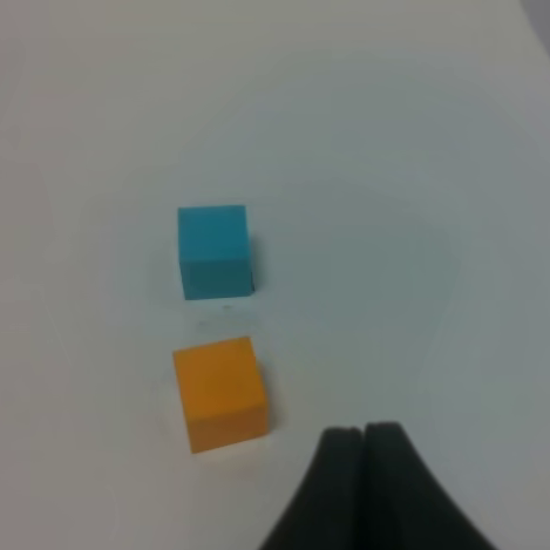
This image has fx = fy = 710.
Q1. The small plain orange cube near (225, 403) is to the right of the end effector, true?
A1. no

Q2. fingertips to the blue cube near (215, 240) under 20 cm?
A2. no

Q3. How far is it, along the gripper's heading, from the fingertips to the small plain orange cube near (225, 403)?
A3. 20.3 cm

